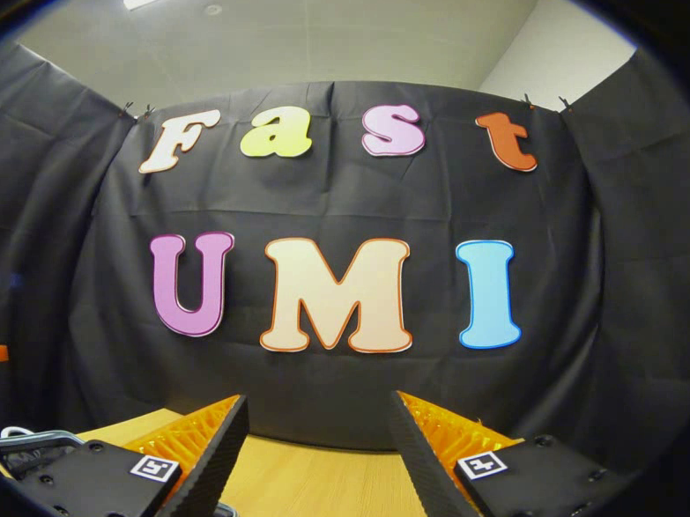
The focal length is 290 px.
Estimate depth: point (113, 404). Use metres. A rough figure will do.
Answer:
0.60 m
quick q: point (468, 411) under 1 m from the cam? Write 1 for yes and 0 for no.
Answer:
1
